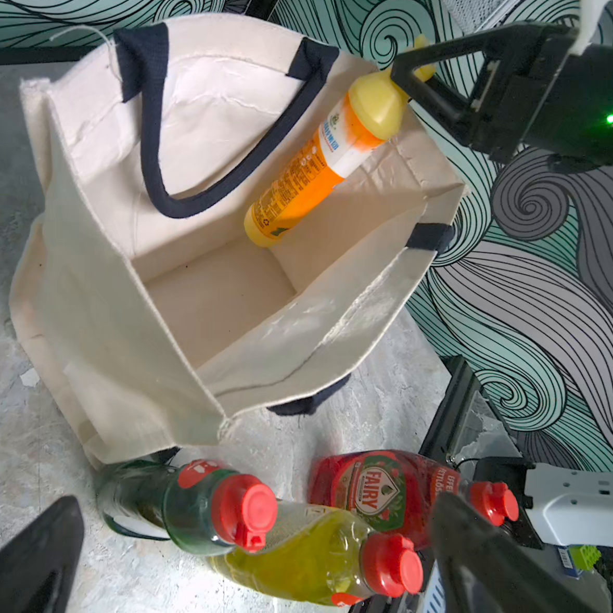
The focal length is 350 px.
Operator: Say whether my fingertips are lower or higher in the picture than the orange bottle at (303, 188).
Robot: lower
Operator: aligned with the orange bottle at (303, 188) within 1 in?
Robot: no
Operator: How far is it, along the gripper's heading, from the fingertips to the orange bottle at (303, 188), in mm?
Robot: 302 mm
